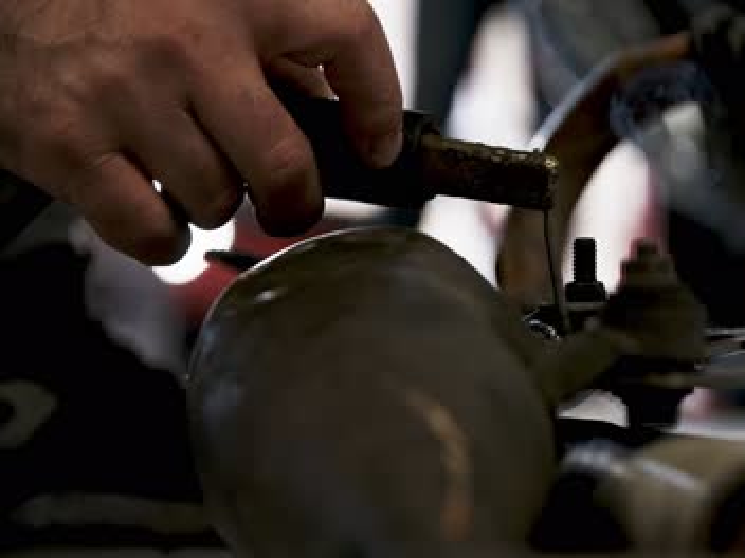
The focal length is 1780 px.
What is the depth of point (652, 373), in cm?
40.5
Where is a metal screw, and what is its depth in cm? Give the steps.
Position in the image: (585, 273)
Edge pixels: (583, 237), (587, 301)
Apparent span = sqrt((587 - 583)^2 + (301 - 237)^2) = 64 px
Real span: about 1.8 cm
Depth = focal length * real span / apparent span = 1780 * 1.8 / 64 = 50.1 cm
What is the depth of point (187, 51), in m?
0.447
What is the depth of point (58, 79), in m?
0.458
